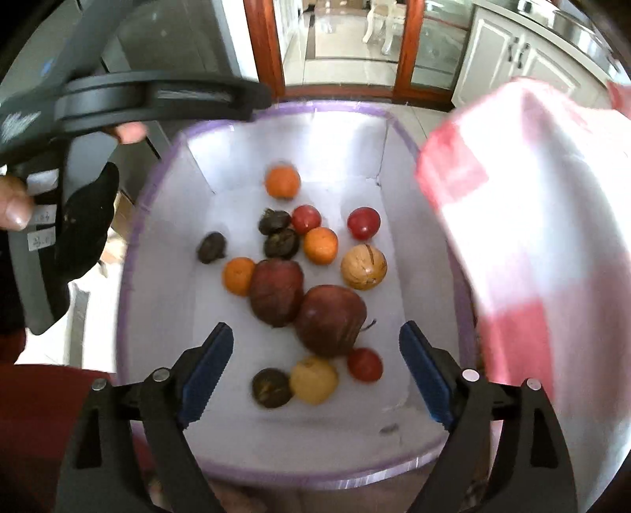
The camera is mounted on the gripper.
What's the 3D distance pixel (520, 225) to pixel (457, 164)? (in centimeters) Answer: 4.4 cm
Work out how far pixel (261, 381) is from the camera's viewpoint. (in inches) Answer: 8.2 in
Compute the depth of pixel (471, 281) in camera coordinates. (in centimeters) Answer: 9.4 cm
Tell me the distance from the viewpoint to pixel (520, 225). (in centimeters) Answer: 7.3 cm
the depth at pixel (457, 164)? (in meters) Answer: 0.098 m
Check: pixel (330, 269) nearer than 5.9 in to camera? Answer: no
